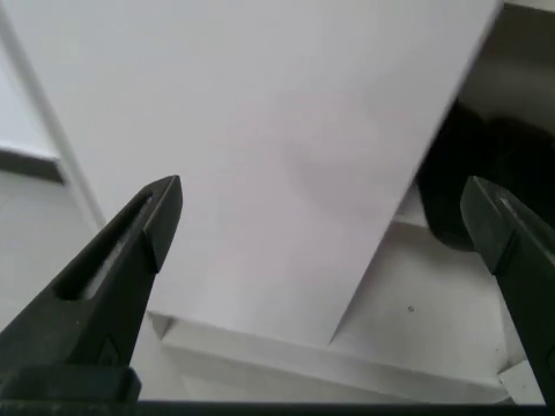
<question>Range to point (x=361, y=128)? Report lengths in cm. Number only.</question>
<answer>25.7</answer>
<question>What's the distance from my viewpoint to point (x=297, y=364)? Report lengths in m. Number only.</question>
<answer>0.682</answer>
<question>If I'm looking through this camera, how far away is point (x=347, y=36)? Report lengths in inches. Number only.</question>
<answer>8.3</answer>
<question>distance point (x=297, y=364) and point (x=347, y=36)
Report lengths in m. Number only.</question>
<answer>0.606</answer>
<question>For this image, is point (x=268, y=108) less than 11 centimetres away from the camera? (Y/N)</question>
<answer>N</answer>
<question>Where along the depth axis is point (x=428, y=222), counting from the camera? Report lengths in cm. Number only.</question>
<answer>41.1</answer>
